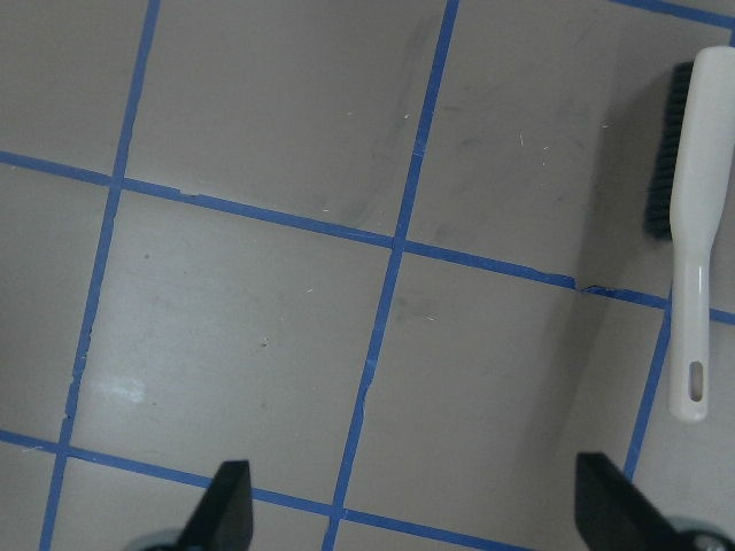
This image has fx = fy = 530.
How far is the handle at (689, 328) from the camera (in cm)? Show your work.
True size ≈ 12.1 cm
Endpoints: (687, 421), (692, 253)
Size in pixels = √((692 - 687)² + (421 - 253)²) = 168 px
Distance from the camera = focal length · true size / size in pixels = 530 · 12.1 / 168 = 38.2 cm
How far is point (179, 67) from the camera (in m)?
0.444
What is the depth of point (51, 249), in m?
0.454
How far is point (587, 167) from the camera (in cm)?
44.4
